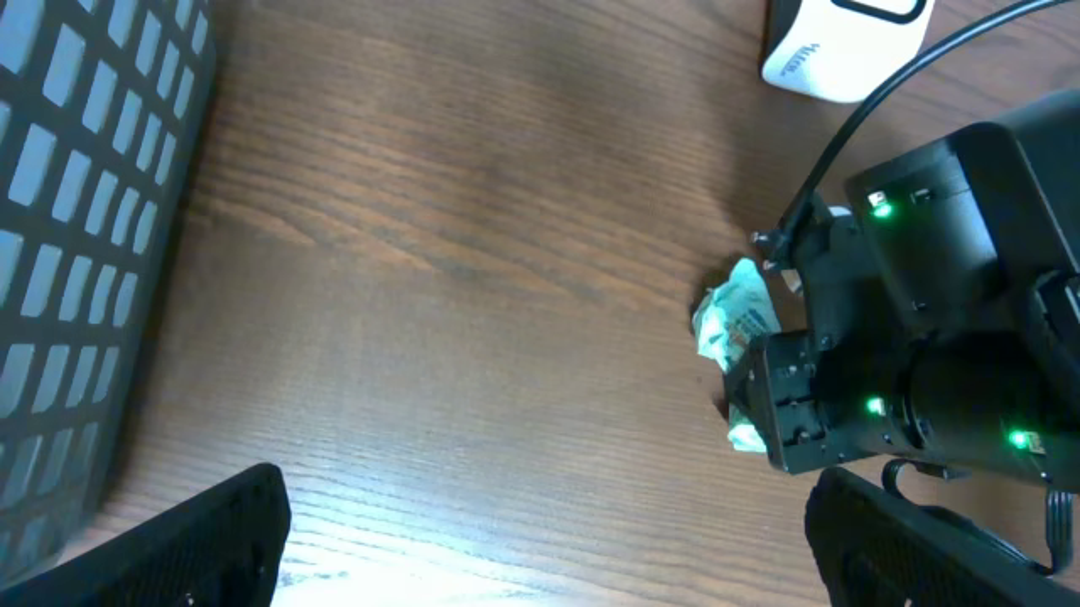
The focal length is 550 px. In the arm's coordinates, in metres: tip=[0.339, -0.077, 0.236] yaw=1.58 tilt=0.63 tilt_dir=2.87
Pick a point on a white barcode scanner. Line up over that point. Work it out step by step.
White barcode scanner: at (841, 42)
Spot straight below the gripper: (460, 417)
Error right in the image: about 0.234 m
Error up in the image: about 0.245 m
Image right, in the arm's axes = (cos(yaw), sin(yaw)) = (cos(1.58), sin(1.58)) = (-0.009, 1.000)
Image up, in the arm's axes = (-sin(yaw), cos(yaw)) = (-1.000, -0.009)
Move = error right * image right + error up * image up = 0.234 * (-0.009, 1.000) + 0.245 * (-1.000, -0.009) = (-0.247, 0.232) m
New position = tip + move = (0.339, -0.077) + (-0.247, 0.232) = (0.092, 0.155) m
Distance to move = sqrt((-0.247)^2 + 0.232^2) = 0.339 m
Already lined up (within 0.02 m)? 0.339 >= 0.02, so no
